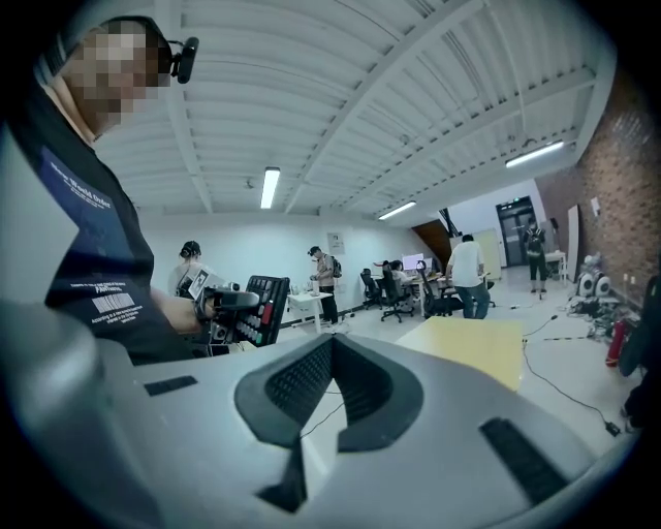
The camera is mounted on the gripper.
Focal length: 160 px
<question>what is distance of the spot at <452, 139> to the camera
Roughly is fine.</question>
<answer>1.6 m</answer>
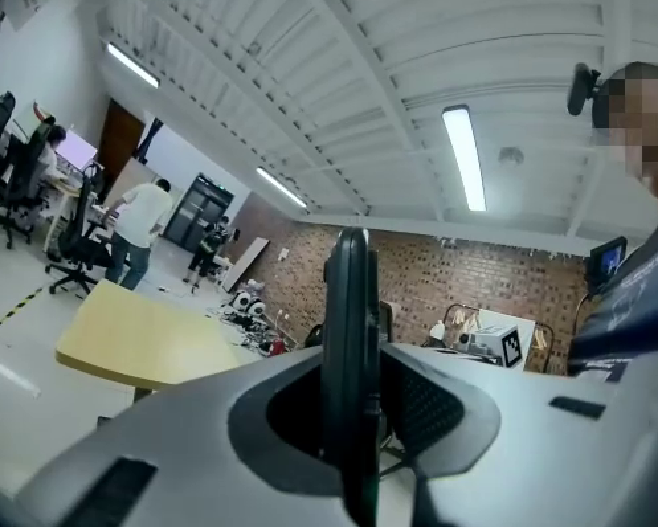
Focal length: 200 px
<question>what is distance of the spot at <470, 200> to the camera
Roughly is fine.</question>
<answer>1.6 m</answer>
